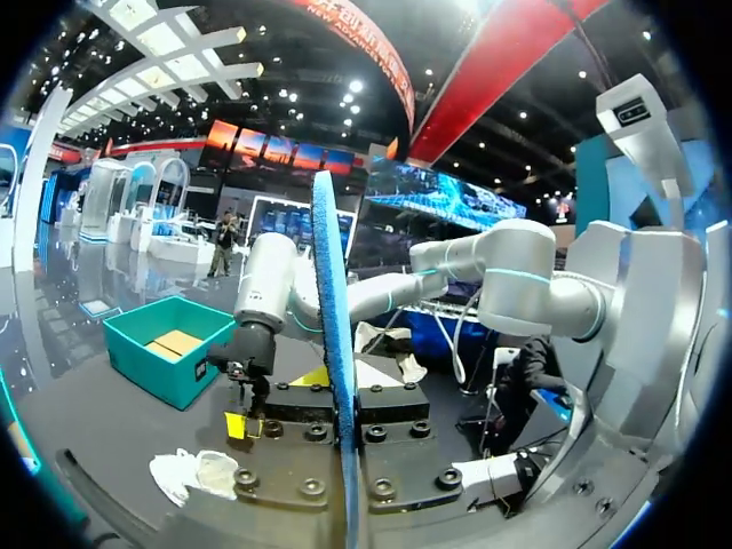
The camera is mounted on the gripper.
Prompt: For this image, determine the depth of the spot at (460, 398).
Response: 2016 mm

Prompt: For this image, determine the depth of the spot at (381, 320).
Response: 2307 mm

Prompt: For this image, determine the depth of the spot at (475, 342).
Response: 2380 mm

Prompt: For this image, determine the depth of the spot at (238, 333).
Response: 349 mm

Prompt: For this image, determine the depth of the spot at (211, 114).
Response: 5090 mm

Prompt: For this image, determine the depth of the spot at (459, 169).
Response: 6094 mm

